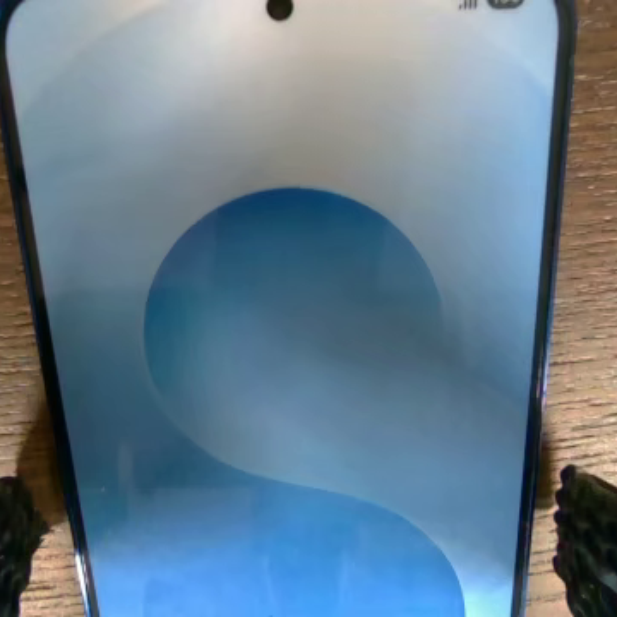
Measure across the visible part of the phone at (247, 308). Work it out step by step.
Actual size ≈ 8.2 cm
Edges: (33, 308), (549, 308)
Apparent size = 549 - 33 = 516 px
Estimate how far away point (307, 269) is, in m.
0.084
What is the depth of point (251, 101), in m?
0.078
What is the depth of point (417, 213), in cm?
8.3
